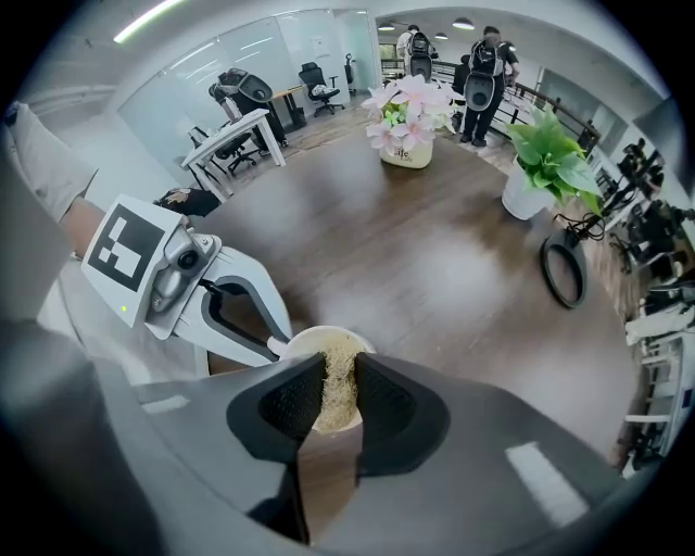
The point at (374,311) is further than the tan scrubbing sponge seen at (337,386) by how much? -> Approx. 12 cm
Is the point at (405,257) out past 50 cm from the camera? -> No
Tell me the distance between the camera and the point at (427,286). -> Approx. 22 cm
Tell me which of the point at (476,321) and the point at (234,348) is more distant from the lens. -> The point at (476,321)
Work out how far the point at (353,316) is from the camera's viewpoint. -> Approx. 22 cm
